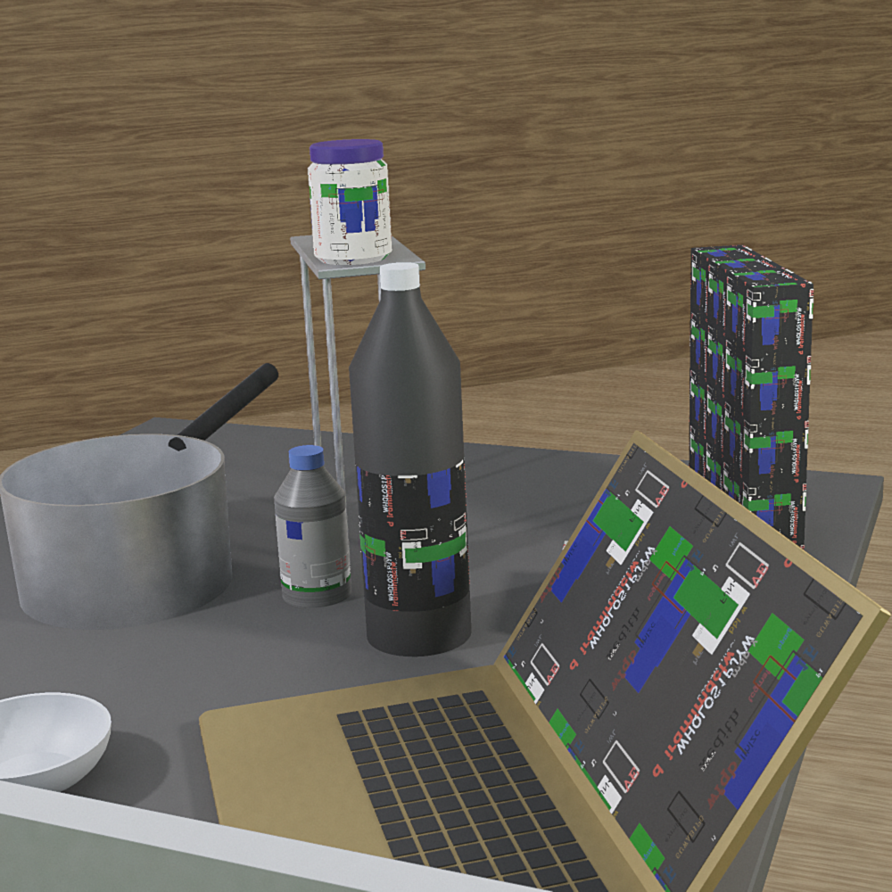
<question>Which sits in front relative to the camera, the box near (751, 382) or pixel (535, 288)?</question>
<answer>The box near (751, 382).</answer>
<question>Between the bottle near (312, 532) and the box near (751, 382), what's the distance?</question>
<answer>1.3 ft.</answer>
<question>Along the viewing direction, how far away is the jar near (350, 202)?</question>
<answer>4.0 ft.</answer>
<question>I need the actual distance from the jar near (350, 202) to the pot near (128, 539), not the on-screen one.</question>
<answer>1.1 ft.</answer>
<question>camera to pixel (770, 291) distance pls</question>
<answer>3.9 ft.</answer>
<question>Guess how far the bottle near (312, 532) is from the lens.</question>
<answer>4.0 ft.</answer>
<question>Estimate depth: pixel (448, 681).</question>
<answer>3.5 ft.</answer>
